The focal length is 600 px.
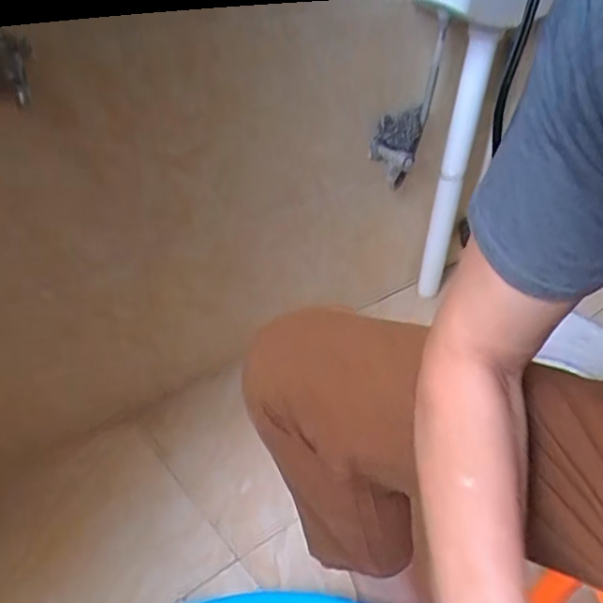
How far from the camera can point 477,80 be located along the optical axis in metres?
1.089

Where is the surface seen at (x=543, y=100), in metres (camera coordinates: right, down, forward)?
(0.115, -0.095, 0.285)

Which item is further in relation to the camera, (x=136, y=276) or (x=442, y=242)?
(x=442, y=242)

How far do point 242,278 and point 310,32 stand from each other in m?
0.422

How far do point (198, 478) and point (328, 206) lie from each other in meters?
0.529

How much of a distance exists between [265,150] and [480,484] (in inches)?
26.90

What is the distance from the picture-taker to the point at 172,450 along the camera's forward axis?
3.007ft

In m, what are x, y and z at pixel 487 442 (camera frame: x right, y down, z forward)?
(0.112, 0.085, 0.363)

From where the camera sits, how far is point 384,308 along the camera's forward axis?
1.317 m

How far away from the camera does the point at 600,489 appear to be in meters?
0.443

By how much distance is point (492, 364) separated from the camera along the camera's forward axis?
377 millimetres

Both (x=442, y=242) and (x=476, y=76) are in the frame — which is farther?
(x=442, y=242)

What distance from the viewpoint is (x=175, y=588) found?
753 mm

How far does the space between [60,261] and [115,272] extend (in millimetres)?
99

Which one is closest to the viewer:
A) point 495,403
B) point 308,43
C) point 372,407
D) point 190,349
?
point 495,403

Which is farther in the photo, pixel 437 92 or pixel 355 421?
pixel 437 92

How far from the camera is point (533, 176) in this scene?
30.6 centimetres

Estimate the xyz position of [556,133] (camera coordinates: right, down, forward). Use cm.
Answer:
(12.0, -7.9, 28.4)

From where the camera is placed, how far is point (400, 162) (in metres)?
1.074

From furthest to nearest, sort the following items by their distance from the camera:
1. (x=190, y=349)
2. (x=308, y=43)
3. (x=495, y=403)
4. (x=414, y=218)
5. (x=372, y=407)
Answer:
1. (x=414, y=218)
2. (x=190, y=349)
3. (x=308, y=43)
4. (x=372, y=407)
5. (x=495, y=403)

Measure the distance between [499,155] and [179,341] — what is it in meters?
0.777

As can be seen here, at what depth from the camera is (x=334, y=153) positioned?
3.469 ft

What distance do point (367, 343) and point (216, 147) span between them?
0.470 meters
